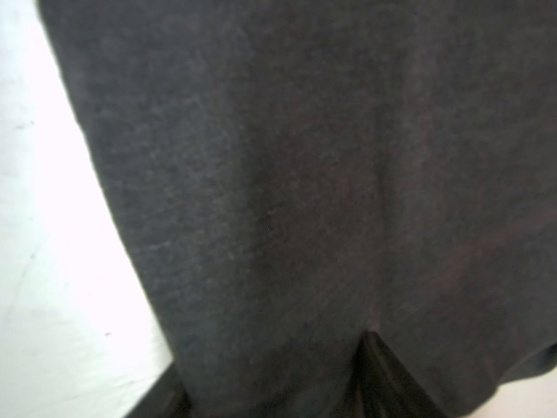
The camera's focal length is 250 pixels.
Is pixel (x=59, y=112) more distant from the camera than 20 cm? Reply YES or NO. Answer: NO
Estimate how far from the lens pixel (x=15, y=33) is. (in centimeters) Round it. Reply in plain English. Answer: About 7 cm.
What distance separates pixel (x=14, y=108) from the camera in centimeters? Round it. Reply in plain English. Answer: About 7 cm from the camera.
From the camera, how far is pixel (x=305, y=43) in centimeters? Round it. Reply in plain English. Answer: Its depth is about 6 cm.
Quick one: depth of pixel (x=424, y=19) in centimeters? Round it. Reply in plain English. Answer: Pixel (x=424, y=19) sits about 7 cm away.
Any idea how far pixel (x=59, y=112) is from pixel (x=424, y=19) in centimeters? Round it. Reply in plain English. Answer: Close to 11 cm.
